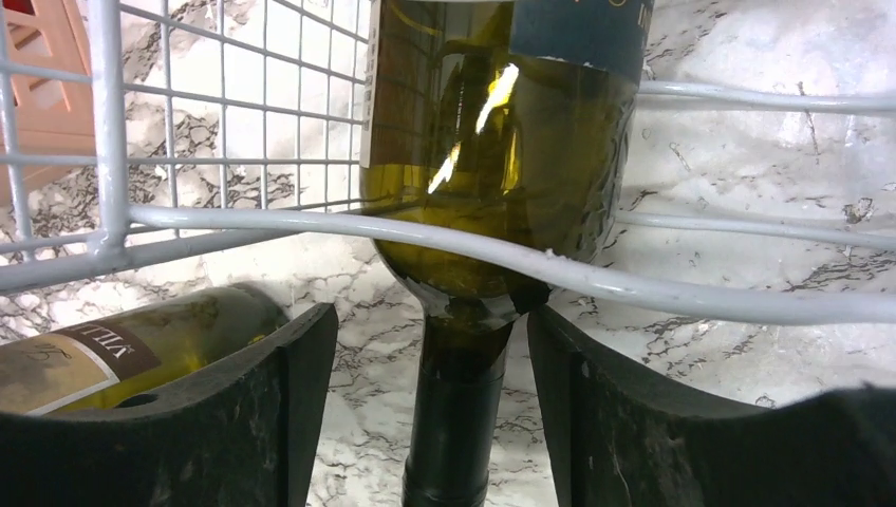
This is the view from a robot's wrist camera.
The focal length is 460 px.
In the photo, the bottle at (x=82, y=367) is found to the left of the gripper.
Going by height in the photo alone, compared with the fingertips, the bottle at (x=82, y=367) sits lower.
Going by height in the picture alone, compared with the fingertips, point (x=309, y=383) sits lower.
